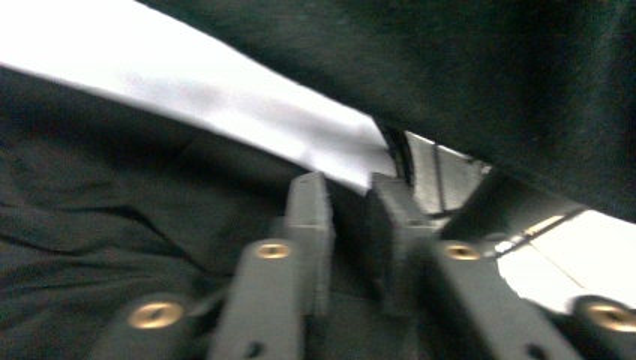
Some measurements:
depth of the dark cloth at (113, 218): 9.6 cm.
sensor-to-surface at (71, 53) distance: 11.9 cm.
camera depth of the surface at (105, 101): 9.4 cm.
the surface at (51, 212) observed depth: 9.0 cm.
the dark cloth at (113, 218) → the surface at (237, 78) length: 6.8 cm.
farther from viewpoint the surface at (522, 330) vs the surface at (41, 165): The surface at (41, 165).
the surface at (119, 252)/the surface at (237, 78) closer to camera: The surface at (119, 252).
